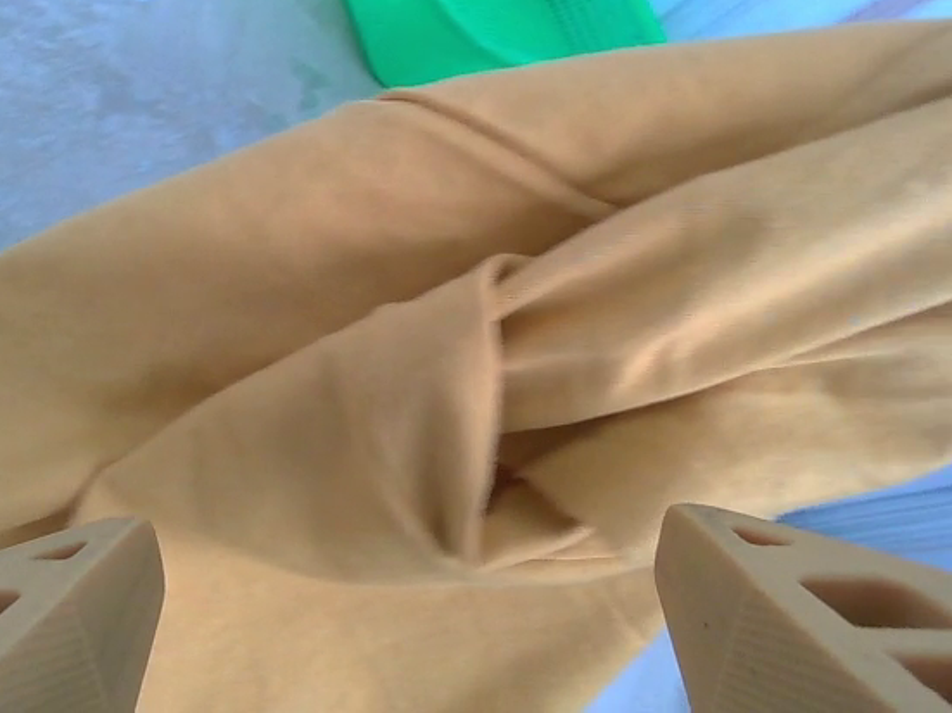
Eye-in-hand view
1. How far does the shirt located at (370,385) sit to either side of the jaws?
0.6 centimeters left
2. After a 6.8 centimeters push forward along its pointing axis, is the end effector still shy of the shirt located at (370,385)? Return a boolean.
false
